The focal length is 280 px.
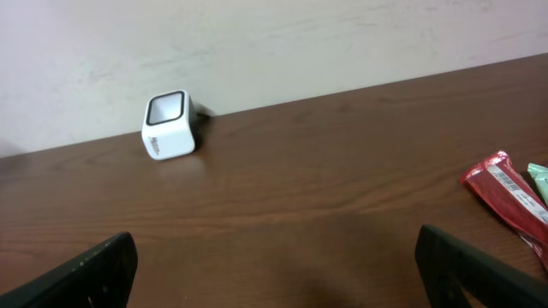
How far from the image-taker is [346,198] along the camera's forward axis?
0.337 metres

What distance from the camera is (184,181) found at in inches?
17.29

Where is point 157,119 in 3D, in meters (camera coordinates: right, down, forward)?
(-0.204, -0.060, 0.493)

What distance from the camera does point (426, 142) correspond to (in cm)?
39.2

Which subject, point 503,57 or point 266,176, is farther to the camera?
point 503,57

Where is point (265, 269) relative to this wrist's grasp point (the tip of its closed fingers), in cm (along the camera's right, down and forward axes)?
(-0.6, 8.3, 18.5)

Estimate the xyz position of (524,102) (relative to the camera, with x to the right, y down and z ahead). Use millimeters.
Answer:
(385, -77, 419)

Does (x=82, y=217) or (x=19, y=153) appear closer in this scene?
(x=82, y=217)

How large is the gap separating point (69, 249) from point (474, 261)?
1.471 ft

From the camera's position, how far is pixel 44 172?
58.3 cm

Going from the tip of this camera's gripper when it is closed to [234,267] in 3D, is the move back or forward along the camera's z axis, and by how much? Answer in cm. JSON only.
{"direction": "forward", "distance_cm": 19.6}

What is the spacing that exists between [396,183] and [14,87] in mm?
781

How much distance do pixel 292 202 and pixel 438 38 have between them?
437 mm

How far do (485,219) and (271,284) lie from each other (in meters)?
0.221

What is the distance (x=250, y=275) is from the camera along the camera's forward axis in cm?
27.8

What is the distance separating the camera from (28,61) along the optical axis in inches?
22.35

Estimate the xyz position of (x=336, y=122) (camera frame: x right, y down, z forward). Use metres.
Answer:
(0.114, -0.053, 0.492)

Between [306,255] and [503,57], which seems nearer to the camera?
[306,255]

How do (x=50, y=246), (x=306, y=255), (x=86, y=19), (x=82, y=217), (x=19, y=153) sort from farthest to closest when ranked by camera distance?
(x=19, y=153) → (x=86, y=19) → (x=82, y=217) → (x=50, y=246) → (x=306, y=255)

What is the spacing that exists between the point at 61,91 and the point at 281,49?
19.20 inches

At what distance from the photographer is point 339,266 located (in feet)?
0.873

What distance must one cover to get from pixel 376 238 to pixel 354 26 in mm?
395

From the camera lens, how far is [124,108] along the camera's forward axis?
24.28 inches

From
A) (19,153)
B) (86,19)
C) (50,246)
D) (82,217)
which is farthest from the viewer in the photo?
(19,153)

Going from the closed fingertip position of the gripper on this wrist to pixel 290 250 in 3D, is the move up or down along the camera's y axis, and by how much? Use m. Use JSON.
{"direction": "down", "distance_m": 0.068}

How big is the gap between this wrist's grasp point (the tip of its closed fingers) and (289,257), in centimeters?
20.6

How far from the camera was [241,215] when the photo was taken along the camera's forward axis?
353 mm
